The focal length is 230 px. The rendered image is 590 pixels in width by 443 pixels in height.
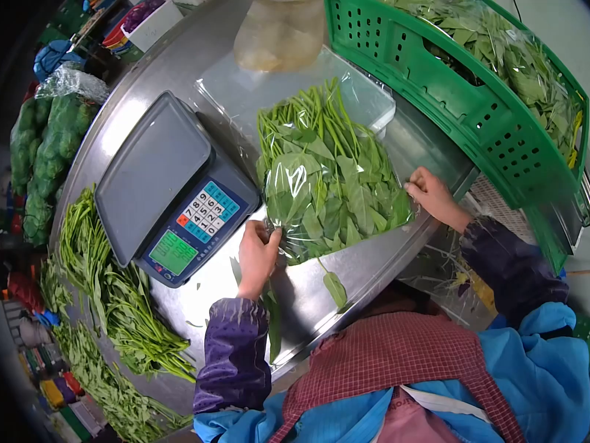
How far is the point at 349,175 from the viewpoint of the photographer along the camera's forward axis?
392 mm

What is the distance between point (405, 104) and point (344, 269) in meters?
0.403

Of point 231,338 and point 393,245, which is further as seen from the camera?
point 393,245

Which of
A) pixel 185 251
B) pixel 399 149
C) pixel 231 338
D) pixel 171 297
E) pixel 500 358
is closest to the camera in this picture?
pixel 500 358

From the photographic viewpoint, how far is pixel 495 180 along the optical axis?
0.338m

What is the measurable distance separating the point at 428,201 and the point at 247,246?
1.070ft

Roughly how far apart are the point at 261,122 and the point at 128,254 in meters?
0.397

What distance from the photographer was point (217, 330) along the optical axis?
12.13 inches

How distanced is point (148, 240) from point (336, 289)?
400 mm

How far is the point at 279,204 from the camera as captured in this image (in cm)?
42.9

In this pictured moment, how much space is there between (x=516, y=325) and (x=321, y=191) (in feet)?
1.315

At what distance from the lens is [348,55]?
44.1 cm

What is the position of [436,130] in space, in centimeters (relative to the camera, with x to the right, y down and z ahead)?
(31.2, -20.8, 41.0)

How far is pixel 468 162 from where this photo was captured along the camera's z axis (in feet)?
1.267

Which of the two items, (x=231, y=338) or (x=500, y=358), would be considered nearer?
(x=500, y=358)

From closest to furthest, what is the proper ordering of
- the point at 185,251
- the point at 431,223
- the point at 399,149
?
the point at 431,223 < the point at 185,251 < the point at 399,149

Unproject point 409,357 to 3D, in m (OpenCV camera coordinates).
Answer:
(0.119, 0.146, 0.188)

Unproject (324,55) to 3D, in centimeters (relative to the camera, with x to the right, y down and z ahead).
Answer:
(6.2, -42.3, 46.3)

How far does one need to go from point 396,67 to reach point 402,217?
0.318 m

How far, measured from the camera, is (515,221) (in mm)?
648

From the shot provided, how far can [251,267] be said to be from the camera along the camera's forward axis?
37.0 centimetres

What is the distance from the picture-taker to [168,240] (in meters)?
0.425

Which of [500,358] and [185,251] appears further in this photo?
[185,251]
